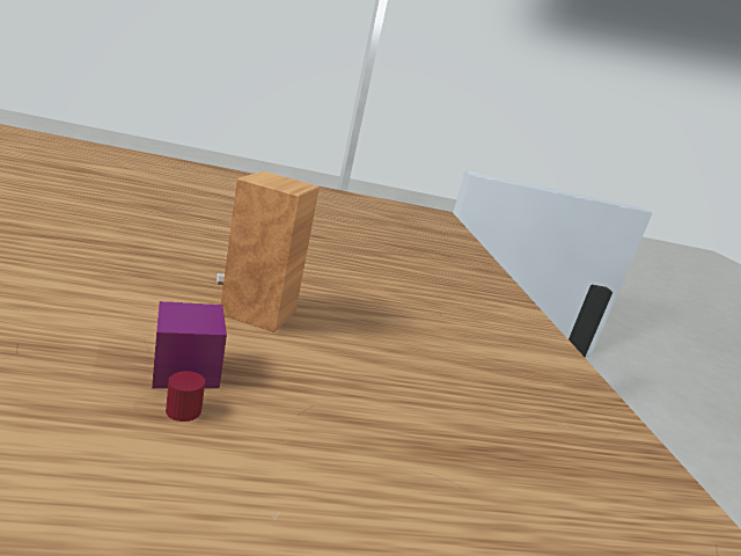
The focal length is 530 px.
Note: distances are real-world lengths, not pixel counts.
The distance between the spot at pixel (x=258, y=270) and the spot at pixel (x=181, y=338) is 9.5 centimetres.
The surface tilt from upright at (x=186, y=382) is 90 degrees.
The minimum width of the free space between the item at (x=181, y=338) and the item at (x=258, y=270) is 5.0 centimetres.
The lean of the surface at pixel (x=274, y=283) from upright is 0 degrees.
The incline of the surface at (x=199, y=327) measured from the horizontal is 1 degree.
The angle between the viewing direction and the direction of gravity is 69 degrees.
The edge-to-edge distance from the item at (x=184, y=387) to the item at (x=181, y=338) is 1.1 centimetres.
